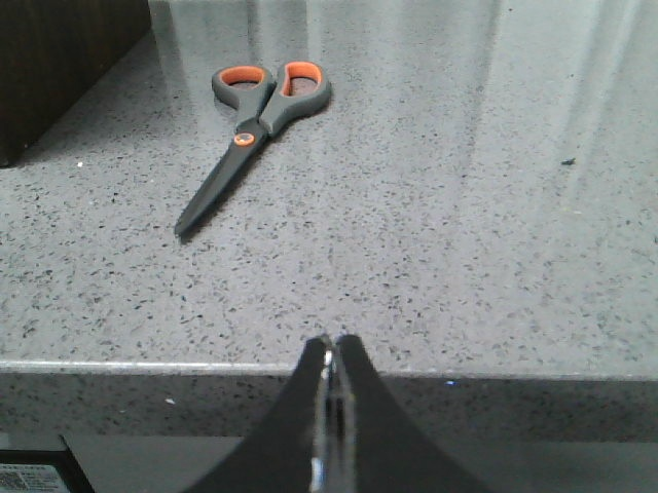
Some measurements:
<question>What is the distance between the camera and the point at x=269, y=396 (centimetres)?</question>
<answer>16.6 cm.</answer>
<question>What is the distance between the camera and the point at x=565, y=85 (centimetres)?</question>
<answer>35.4 cm.</answer>
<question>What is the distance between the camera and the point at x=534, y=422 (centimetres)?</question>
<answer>16.7 cm.</answer>
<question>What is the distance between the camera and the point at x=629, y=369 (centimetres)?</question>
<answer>16.4 cm.</answer>
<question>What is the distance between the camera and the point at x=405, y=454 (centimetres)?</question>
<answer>7.0 cm.</answer>
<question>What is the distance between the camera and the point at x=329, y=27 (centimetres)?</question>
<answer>46.7 cm.</answer>
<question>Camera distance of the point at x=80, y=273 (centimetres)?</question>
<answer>20.0 cm.</answer>
